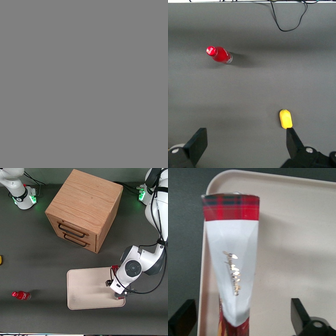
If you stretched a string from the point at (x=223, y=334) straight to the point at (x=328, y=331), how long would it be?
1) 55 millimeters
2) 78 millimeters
2

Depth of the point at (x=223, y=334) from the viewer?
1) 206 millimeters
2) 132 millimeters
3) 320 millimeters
2

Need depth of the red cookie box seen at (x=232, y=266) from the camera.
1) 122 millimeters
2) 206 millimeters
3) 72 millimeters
1

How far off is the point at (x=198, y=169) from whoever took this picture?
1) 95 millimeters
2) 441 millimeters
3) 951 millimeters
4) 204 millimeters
4

